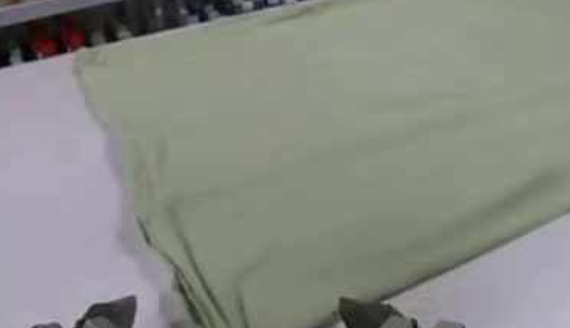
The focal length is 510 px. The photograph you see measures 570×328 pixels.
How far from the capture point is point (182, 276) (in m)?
0.272

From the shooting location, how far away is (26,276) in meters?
0.274

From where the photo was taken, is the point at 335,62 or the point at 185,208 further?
the point at 335,62

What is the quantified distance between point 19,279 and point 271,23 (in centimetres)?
44.3

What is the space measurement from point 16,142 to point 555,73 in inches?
18.23

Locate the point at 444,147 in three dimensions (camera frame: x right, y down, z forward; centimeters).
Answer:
(10.8, -1.1, 36.9)

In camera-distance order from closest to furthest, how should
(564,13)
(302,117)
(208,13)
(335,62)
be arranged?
1. (302,117)
2. (335,62)
3. (564,13)
4. (208,13)

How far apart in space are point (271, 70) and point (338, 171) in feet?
0.621

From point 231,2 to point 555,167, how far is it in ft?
4.174

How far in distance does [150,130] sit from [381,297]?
238 mm

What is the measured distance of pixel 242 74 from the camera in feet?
1.629

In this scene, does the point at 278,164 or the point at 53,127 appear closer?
the point at 278,164

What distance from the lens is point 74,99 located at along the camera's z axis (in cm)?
47.5

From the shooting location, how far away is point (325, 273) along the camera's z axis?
274 mm

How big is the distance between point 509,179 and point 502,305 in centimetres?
10.6

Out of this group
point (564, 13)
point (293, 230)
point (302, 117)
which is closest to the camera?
point (293, 230)

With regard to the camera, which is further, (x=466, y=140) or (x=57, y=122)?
(x=57, y=122)

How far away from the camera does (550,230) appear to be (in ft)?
0.981

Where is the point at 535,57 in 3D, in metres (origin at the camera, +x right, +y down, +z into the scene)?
(0.222, -0.095, 0.491)

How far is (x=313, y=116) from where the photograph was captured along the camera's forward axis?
0.417 metres

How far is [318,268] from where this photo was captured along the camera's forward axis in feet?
0.906

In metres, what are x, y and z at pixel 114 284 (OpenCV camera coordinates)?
(-0.095, 0.067, 0.269)

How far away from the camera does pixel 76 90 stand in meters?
0.493
